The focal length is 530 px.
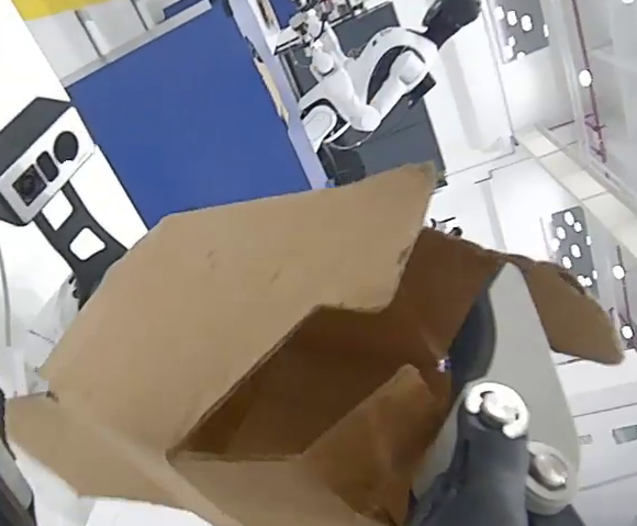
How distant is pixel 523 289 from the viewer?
0.394 feet

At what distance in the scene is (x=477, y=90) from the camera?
7013 mm

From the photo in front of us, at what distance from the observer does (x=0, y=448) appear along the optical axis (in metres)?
0.075

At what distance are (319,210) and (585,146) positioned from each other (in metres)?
8.034

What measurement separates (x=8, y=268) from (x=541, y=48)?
25.091 ft

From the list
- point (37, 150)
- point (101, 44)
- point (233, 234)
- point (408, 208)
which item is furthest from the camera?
point (101, 44)

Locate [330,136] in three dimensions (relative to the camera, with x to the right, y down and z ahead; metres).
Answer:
(0.054, -0.596, 2.524)

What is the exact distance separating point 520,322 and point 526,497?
3.5 centimetres

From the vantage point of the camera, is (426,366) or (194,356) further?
(426,366)

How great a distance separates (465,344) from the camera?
11.3 cm

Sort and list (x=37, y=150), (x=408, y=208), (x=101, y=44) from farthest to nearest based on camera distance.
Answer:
(x=101, y=44)
(x=37, y=150)
(x=408, y=208)

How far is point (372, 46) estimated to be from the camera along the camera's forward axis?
231.7cm

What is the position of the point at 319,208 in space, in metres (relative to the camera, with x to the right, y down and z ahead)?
(0.000, -0.015, 0.146)

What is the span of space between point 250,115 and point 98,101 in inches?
12.85

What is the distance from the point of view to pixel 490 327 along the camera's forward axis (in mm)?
110

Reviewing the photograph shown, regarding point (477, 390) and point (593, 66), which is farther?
point (593, 66)

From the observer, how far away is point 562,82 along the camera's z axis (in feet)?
23.233

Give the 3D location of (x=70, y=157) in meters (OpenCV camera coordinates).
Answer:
(-0.130, -0.056, 0.258)

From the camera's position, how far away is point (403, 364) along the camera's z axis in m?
0.172

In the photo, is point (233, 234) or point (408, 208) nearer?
point (408, 208)

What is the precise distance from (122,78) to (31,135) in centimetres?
88.4

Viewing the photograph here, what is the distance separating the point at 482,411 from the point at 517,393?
1.2cm

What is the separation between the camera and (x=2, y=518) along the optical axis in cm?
6.5
